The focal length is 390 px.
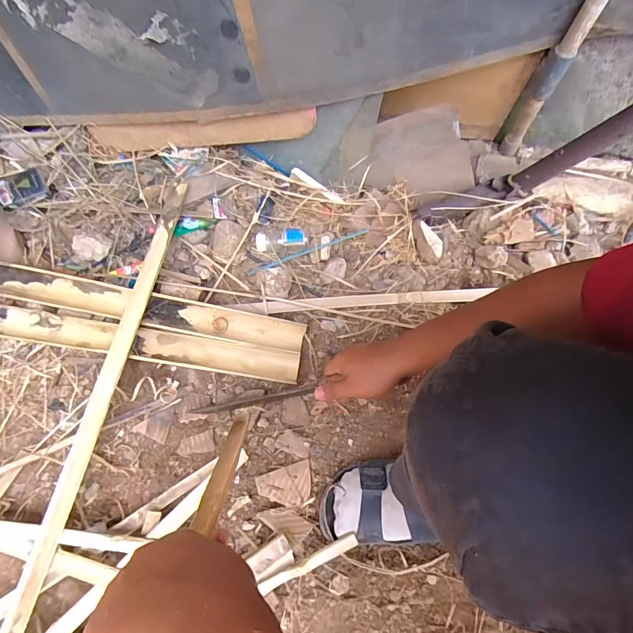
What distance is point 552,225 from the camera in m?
0.777

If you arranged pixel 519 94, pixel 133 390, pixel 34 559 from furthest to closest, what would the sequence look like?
pixel 519 94 → pixel 133 390 → pixel 34 559

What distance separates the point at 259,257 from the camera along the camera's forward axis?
730 mm

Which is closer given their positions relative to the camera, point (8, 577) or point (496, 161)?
point (8, 577)

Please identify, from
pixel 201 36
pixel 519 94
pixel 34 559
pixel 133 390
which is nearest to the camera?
pixel 34 559

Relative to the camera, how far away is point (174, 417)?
0.642 meters

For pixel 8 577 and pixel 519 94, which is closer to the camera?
pixel 8 577

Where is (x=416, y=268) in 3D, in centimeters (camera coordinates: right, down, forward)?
(19.2, -9.2, 74.3)

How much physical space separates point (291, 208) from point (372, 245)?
0.174 m

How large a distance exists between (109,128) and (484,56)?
27.00 inches

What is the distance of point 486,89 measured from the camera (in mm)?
717

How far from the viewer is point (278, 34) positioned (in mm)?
577

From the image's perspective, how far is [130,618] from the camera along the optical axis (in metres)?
0.189

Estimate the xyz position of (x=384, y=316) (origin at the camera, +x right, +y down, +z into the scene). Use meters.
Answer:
(0.124, -0.001, 0.709)

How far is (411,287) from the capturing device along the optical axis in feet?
2.377

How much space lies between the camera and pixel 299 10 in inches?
21.17

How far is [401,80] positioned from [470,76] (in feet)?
0.478

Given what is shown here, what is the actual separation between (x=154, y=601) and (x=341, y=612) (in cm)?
45.6

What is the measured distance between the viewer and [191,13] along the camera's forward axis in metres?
0.551

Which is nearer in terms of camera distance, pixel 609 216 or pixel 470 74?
pixel 470 74

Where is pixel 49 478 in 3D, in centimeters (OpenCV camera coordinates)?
(-42.5, 25.7, 61.9)

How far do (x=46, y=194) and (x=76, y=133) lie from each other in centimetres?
14.3

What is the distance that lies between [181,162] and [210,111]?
133mm
